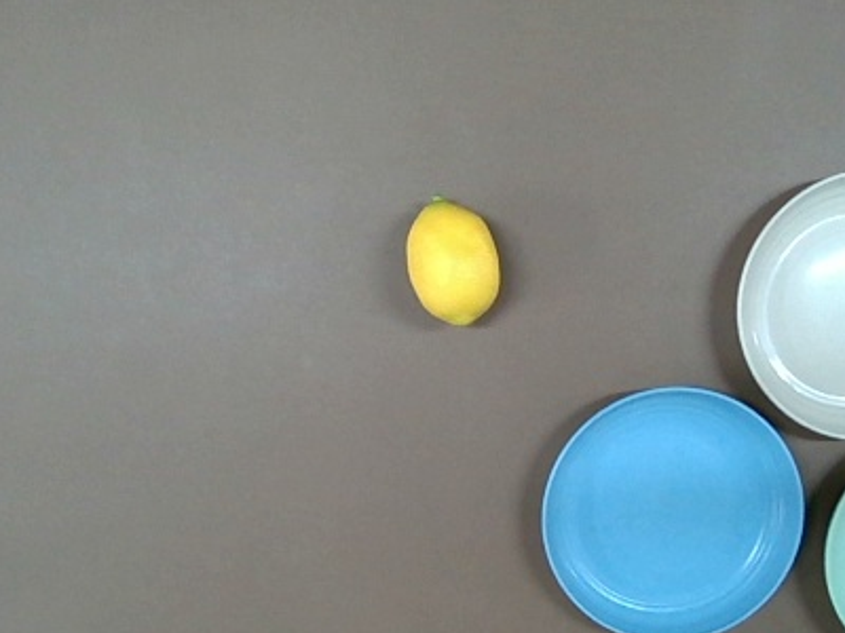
Query: In an upside-down mirrored copy of this picture, flipped only top to bottom, which half holds the bright blue plate at pixel (674, 494): right or left?
Result: right
Query: Would someone be mistaken to describe the bright blue plate at pixel (674, 494) as smaller than the lemon?
Result: yes
